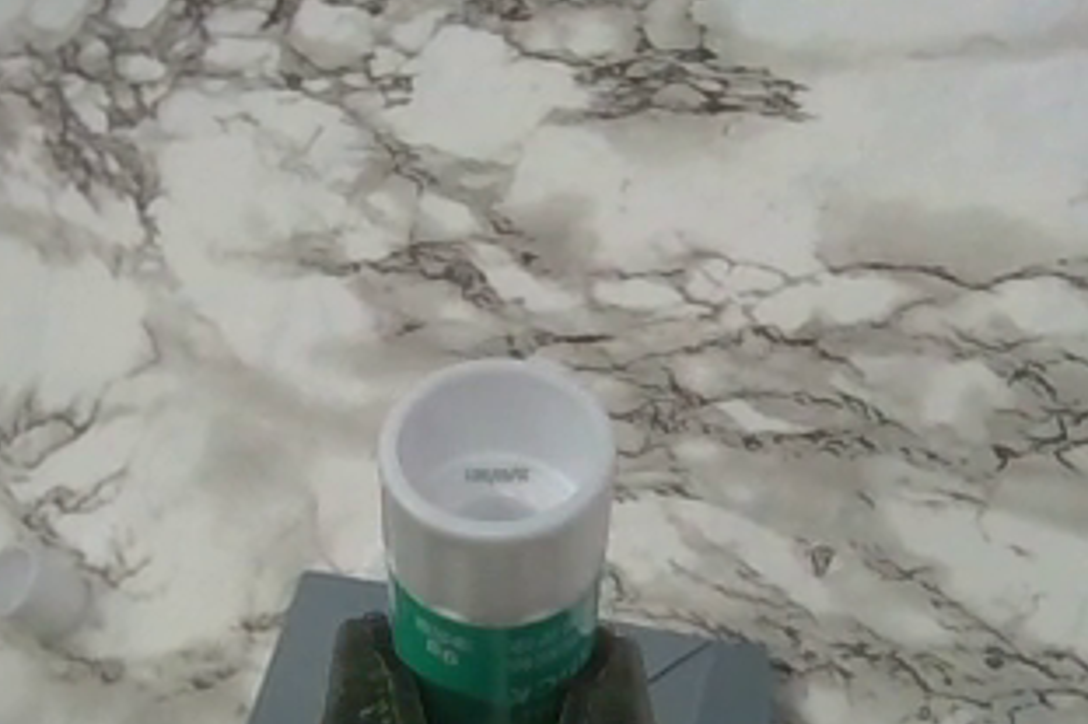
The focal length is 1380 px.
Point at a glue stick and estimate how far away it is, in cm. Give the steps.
Location: (498, 456)
Edges: (393, 619), (596, 619)
Size in the image = 596 − 393 = 203 px
Physical size ≈ 1.8 cm
Depth = focal length × physical size ÷ size in the image = 1380 × 1.8 ÷ 203 = 12.2 cm
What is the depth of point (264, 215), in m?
0.403
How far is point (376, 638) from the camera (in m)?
0.133
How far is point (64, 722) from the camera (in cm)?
35.2
